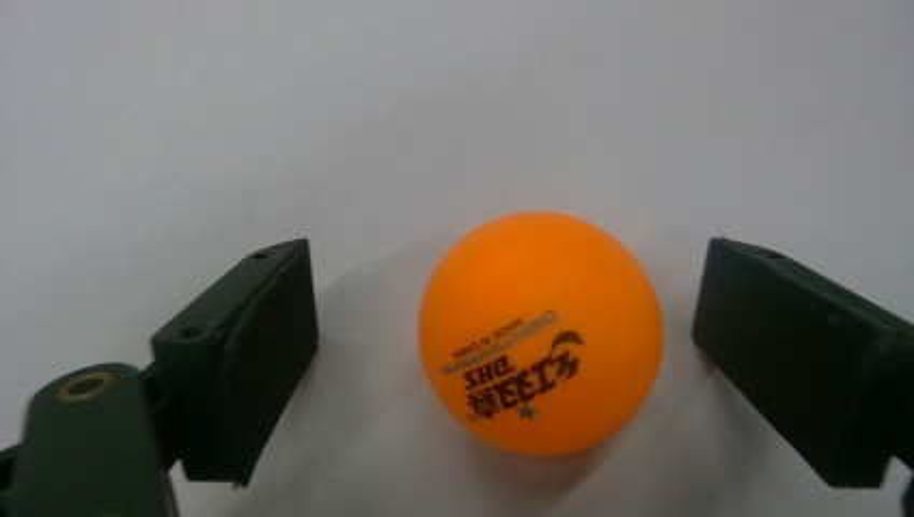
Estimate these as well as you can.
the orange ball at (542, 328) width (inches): 1.4
